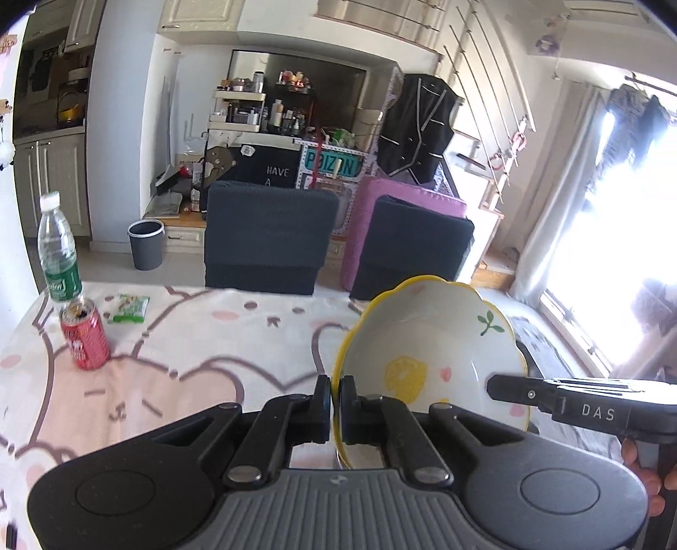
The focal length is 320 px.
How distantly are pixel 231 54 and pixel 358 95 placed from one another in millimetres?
969

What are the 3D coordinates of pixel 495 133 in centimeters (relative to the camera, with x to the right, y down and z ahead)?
(111.7, -105.2, 193.7)

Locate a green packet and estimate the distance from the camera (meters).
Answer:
(129, 309), 0.465 meters

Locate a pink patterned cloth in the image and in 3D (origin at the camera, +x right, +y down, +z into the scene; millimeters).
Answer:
[178, 338], at (-253, 96, 449)

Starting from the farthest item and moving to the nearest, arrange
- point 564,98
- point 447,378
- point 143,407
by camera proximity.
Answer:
point 564,98
point 143,407
point 447,378

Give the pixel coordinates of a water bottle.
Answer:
(59, 250)

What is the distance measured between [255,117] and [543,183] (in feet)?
8.693

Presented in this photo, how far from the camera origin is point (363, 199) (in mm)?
1913

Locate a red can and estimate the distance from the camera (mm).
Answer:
[84, 336], 318 mm

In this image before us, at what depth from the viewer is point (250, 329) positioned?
0.511 m

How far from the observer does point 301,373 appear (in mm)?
457

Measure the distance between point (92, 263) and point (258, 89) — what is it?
1546 millimetres

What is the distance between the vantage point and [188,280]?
176.2 cm

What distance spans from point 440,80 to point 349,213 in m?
1.094

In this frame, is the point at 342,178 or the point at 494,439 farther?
the point at 342,178

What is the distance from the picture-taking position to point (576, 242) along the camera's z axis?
2422 mm

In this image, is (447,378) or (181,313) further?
(181,313)

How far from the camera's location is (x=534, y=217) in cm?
268.7

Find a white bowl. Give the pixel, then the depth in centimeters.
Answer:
(428, 338), 19.3 centimeters

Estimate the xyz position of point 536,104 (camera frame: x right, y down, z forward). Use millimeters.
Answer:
(1850, -1675, 2253)

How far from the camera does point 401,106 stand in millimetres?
1710

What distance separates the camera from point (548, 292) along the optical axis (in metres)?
2.658
